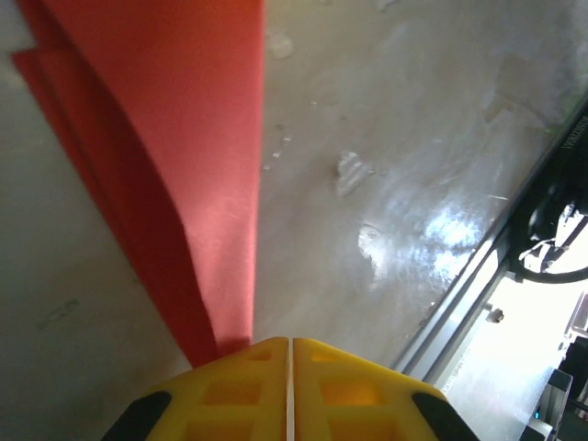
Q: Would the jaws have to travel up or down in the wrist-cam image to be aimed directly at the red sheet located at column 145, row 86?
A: up
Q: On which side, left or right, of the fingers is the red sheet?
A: left
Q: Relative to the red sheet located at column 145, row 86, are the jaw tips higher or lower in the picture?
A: lower
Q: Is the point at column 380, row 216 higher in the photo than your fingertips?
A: yes
